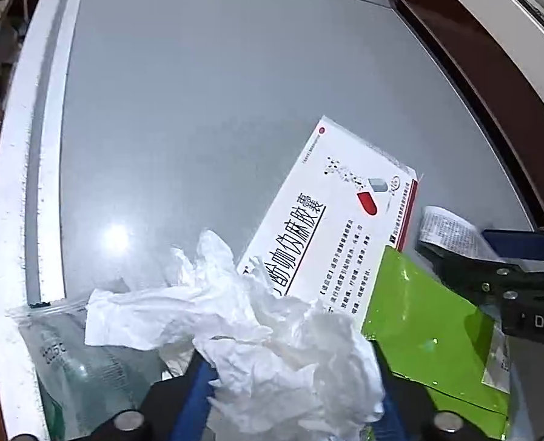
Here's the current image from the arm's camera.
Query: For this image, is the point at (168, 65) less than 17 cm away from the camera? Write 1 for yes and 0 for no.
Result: 0
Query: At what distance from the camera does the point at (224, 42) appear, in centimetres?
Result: It's 25.6 cm away.
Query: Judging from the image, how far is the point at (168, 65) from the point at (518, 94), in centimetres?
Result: My estimate is 28.3 cm.
